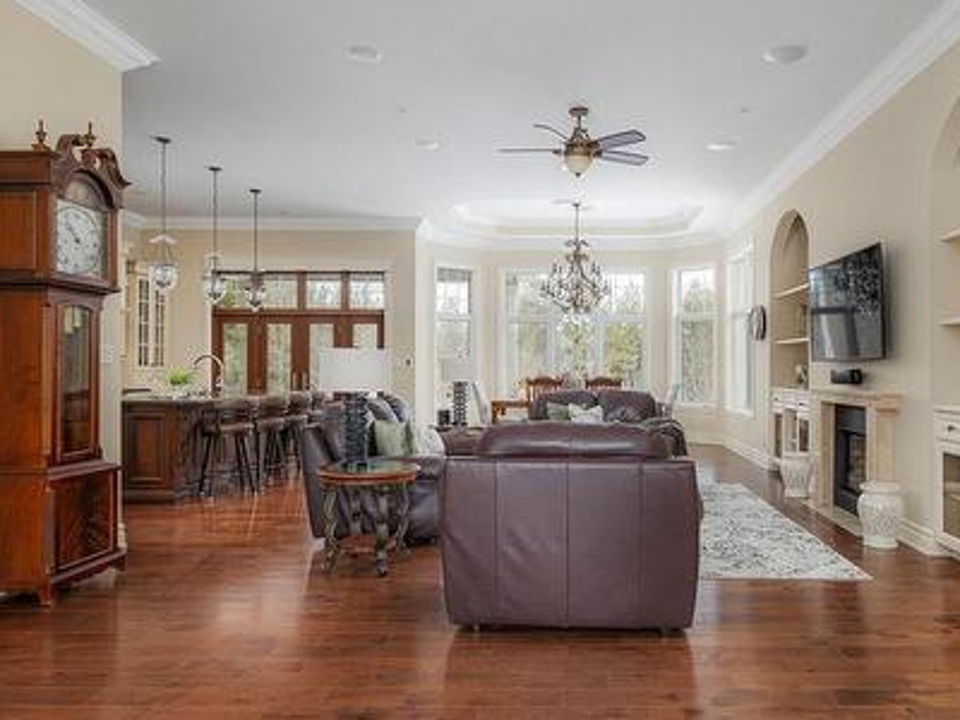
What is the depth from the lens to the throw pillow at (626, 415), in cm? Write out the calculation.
Edge pixels: (607, 418), (642, 418)
True span parallel to the image plane ≈ 35.6 cm
Span in pixels = 642 − 607 = 35 px
Focal length ≈ 760 px
Depth = focal length × true span / span in pixels = 760 × 35.6 / 35 = 773.0 cm
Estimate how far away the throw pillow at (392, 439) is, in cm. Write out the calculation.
Edge pixels: (373, 438), (412, 438)
True span parallel to the image plane ≈ 26.4 cm
Span in pixels = 412 − 373 = 39 px
Depth = focal length × true span / span in pixels = 760 × 26.4 / 39 = 514.5 cm
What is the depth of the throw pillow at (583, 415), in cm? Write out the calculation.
Edge pixels: (568, 413), (603, 415)
True span parallel to the image plane ≈ 34.7 cm
Span in pixels = √((603 − 568)² + (415 − 413)²) = 35 px
Depth = focal length × true span / span in pixels = 760 × 34.7 / 35 = 753.5 cm
